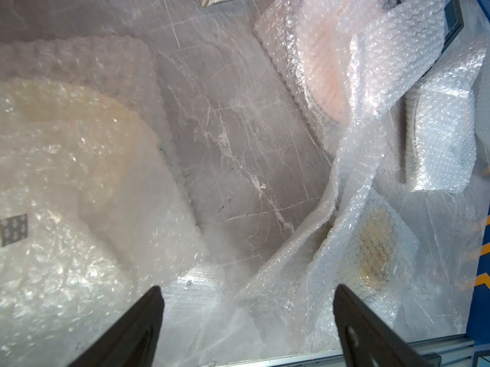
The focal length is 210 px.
With respect to the gripper, is the cream plate at (x=67, y=133) located on the left or on the right? left
Is the cream plate at (x=67, y=133) higher or lower than the gripper's aim point in the wrist camera, and by what distance in inches? up 2.2 inches
Moving forward 0.9 inches along where it's aimed, does the hand stay short of the cream plate at (x=67, y=133)? yes
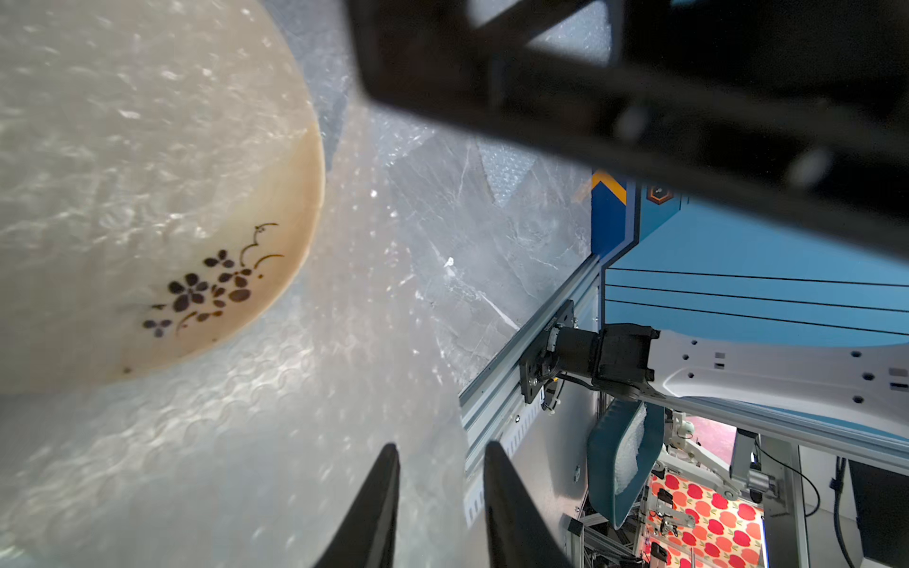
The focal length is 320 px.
With respect to the gripper, is the dark sprig at (x=240, y=296) located on the left or on the right? left
Is the dark sprig at (x=240, y=296) higher or lower than the gripper's aim point in the wrist camera, and by what distance in inches? up 0.6 inches
Moving forward 1 inch along where it's aimed, does the hand stay short of the dark sprig at (x=240, y=296)? yes
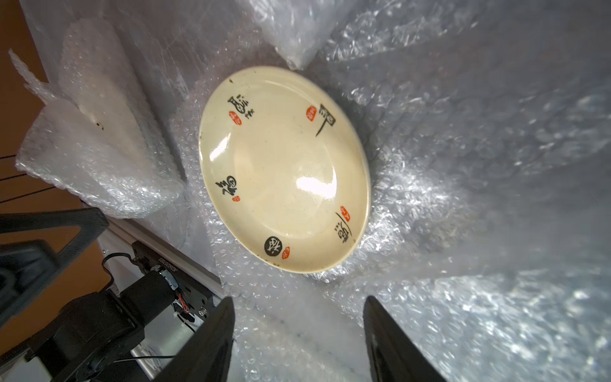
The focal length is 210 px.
With respect to the gripper, is the plate at (x=284, y=169) located on the left or on the right? left
Is the plate at (x=284, y=169) higher or lower than the gripper's aim point in the wrist camera, and by what distance in inches? up 0.8 inches
Moving forward 7 inches along where it's aimed, does the hand stay short of the plate at (x=284, y=169)? no
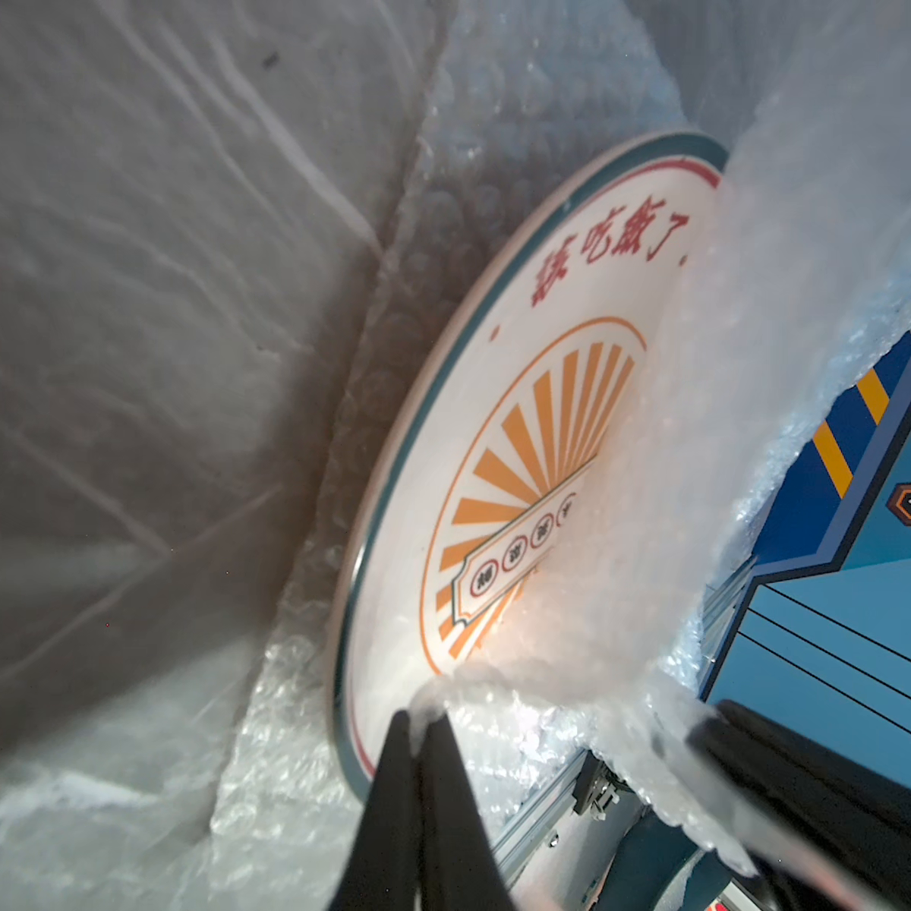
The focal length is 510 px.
With respect to the gripper, is the orange sunburst at (x=505, y=474) located on the left or on the right? right
Is the orange sunburst at (x=505, y=474) higher or lower than the gripper's aim point in the wrist camera, and by what distance in inches? up 0.9 inches
